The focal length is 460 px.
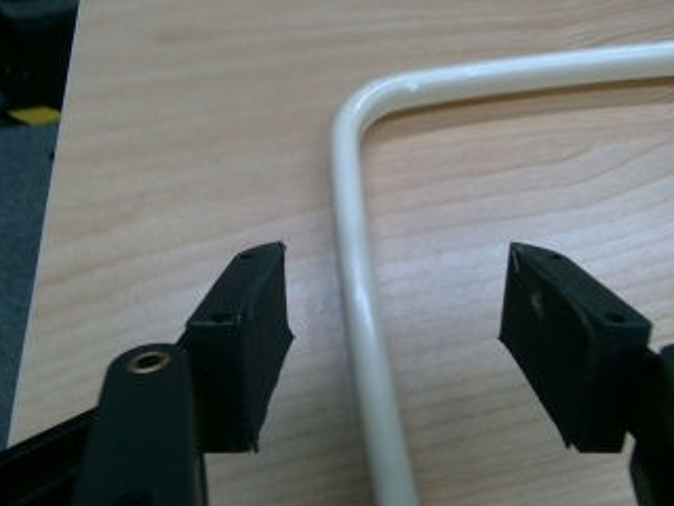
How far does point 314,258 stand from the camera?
0.141 meters

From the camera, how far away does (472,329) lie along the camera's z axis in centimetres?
12.7

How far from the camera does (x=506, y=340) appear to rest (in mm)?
117

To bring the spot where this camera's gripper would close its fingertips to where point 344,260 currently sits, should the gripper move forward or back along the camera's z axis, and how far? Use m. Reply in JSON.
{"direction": "forward", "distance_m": 0.018}

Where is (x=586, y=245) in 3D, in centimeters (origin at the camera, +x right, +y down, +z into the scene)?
(7.7, -0.2, 13.7)

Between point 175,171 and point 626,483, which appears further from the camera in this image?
point 175,171

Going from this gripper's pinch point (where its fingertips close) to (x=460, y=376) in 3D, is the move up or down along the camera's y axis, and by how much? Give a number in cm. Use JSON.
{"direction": "down", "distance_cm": 2.6}

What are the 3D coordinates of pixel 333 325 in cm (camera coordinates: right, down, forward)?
(-0.1, 2.1, 13.1)

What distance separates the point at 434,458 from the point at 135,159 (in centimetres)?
13.8

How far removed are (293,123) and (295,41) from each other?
0.045 metres

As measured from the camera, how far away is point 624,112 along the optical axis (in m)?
0.160

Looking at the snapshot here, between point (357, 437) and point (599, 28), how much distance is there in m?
0.184

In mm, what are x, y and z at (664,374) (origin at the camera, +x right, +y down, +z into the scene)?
(46, 17, 62)

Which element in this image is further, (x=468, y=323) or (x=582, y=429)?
(x=468, y=323)

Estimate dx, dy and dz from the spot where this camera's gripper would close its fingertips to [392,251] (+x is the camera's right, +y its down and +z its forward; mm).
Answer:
(4, -8, 27)

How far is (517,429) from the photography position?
0.115 meters

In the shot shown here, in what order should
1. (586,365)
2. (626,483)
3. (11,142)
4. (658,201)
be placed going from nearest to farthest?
(586,365) → (626,483) → (658,201) → (11,142)

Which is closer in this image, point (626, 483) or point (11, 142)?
point (626, 483)

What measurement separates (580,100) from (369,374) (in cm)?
12.8

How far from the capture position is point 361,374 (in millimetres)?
117

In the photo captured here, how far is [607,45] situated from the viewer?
0.582 feet

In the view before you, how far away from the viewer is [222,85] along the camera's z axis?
179 millimetres

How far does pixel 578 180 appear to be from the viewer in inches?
5.84

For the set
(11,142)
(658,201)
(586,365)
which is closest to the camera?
(586,365)

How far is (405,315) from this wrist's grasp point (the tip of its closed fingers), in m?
0.021

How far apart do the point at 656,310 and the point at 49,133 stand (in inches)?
47.26

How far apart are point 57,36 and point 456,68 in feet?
4.219
